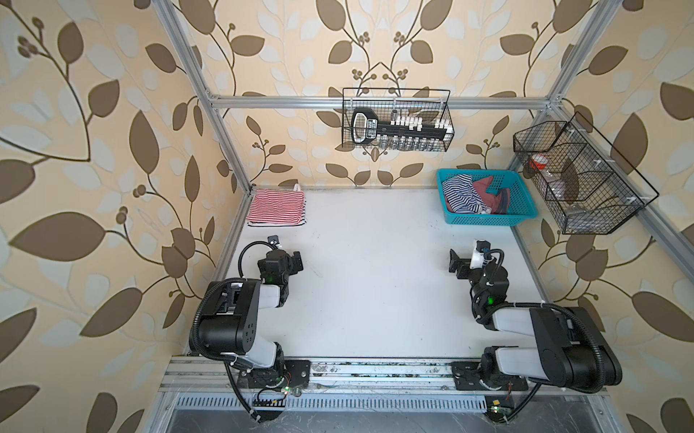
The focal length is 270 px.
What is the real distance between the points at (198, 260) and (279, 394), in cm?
50.9
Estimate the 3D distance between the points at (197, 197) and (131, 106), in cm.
32.5
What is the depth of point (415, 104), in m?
0.919
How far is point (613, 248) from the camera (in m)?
0.727
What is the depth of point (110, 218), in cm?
60.2
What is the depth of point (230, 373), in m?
0.750
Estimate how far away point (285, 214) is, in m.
1.082
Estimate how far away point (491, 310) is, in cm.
65.7
